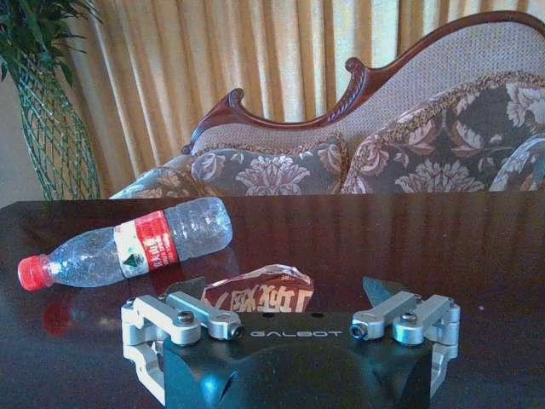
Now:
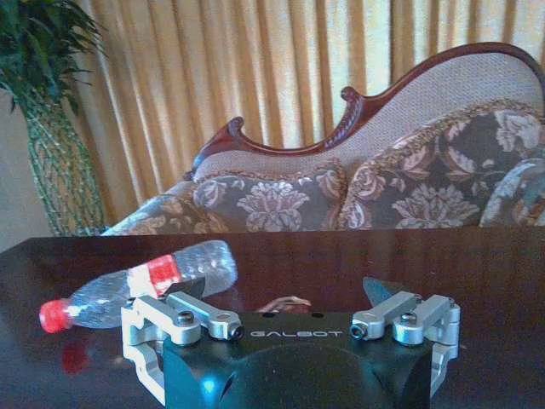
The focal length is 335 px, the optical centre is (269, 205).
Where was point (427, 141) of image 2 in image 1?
[434, 115]
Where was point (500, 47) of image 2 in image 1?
[515, 16]
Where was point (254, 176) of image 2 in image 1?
[253, 150]
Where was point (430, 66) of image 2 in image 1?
[440, 36]
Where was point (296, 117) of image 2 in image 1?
[298, 91]
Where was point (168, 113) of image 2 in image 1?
[166, 85]
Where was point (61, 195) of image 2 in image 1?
[56, 167]
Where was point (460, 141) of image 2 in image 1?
[468, 115]
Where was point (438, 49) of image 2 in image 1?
[449, 19]
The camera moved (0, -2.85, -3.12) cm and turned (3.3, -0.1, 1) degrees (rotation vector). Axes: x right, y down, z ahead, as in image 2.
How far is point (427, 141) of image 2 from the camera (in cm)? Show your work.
Same point in image 1: (434, 115)
Lens distortion: small
Without the rotation = (434, 115) rotated by (-3.3, 0.1, -1) degrees = (431, 133)
Parallax in y = 133 - 141 = -8 px, too small to triangulate
Estimated depth ≈ 128.7 cm
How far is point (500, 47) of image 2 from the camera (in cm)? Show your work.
Same point in image 1: (515, 16)
Lens distortion: small
Without the rotation = (515, 16) rotated by (-3.3, 0.1, -1) degrees = (505, 36)
Parallax in y = 36 - 47 = -11 px
Pixels from centre = 36 - 205 = -169 px
Depth = (focal length × move down - pixels from centre × move ahead) / parallax = (335 × (-2.85) - (-169) × (-3.12)) / (-11) = (-954.75 - 527.28) / (-11) = -1482.03 / (-11) = 134.7 cm
